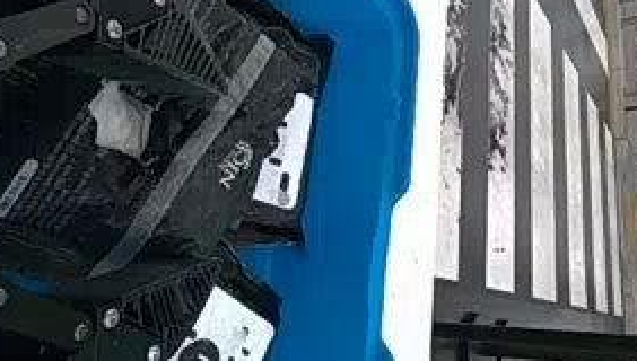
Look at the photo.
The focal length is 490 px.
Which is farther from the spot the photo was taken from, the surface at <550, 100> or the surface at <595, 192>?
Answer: The surface at <595, 192>.
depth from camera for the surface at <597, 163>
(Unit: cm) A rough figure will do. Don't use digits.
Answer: Four hundred seventy-three centimetres.
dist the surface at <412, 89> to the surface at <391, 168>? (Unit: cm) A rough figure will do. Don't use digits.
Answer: Five centimetres.
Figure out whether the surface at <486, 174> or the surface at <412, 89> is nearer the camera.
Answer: The surface at <412, 89>.
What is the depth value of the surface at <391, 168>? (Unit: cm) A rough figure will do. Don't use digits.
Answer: Twenty-seven centimetres.
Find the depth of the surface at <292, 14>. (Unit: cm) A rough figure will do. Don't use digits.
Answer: Twenty-nine centimetres.
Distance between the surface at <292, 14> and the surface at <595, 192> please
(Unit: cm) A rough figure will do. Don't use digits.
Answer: Five hundred five centimetres.
